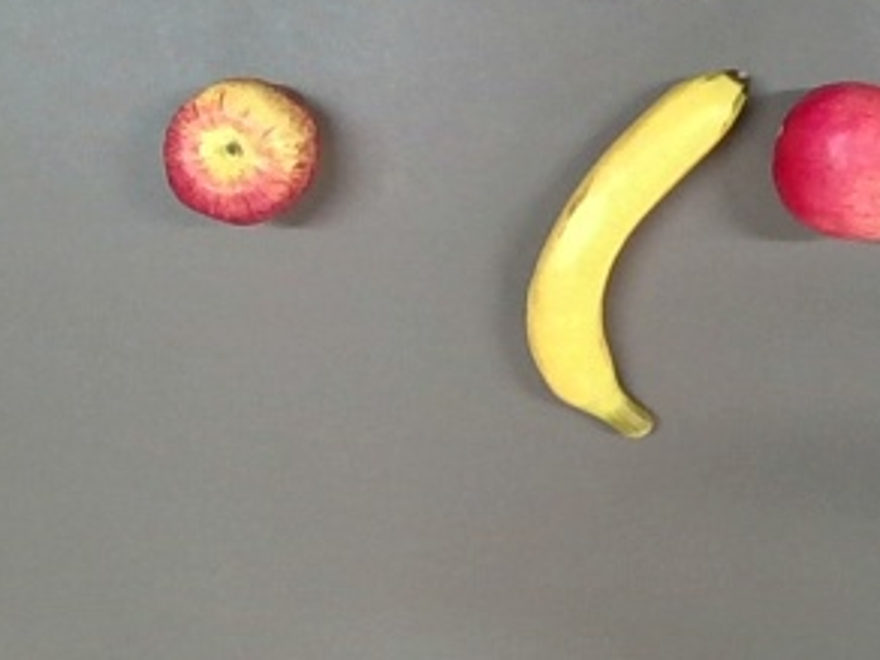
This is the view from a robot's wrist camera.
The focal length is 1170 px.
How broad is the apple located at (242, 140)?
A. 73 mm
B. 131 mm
A. 73 mm

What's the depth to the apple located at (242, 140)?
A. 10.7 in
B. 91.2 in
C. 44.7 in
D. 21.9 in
D. 21.9 in

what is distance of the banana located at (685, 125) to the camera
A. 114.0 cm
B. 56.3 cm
B. 56.3 cm

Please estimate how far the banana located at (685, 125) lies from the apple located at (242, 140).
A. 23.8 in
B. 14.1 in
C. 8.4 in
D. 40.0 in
C. 8.4 in

